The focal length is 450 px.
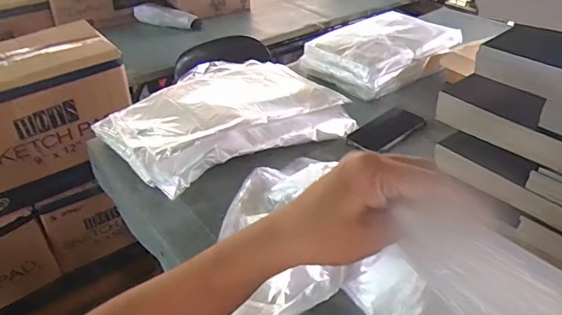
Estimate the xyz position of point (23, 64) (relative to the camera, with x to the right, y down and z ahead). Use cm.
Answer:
(-80.4, -28.9, 136.7)

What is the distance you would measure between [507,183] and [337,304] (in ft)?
0.817

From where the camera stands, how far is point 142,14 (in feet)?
7.046

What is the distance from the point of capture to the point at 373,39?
1.079m

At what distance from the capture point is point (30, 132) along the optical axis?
129.8 cm

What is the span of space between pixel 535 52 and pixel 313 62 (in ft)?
2.357

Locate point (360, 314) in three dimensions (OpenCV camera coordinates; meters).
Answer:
(0.099, 0.195, 0.567)

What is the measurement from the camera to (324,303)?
1.890 ft

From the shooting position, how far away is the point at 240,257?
0.950 ft

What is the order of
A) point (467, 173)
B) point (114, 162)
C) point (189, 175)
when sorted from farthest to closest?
point (114, 162) → point (189, 175) → point (467, 173)

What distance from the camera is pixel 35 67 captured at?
1.344m

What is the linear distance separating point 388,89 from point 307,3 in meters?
1.228

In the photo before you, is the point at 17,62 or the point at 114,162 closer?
the point at 114,162

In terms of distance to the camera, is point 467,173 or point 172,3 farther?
point 172,3

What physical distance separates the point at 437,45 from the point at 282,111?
0.442 m

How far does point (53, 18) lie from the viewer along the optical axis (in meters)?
2.093

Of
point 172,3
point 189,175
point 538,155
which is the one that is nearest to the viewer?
point 538,155

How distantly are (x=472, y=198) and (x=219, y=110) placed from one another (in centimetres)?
49.7

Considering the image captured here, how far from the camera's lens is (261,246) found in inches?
11.27

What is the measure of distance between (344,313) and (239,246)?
326mm

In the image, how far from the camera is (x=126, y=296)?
0.315m

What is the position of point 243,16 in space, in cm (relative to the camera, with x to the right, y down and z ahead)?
(-17.8, -66.8, 209.7)

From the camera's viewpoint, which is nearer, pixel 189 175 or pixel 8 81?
pixel 189 175
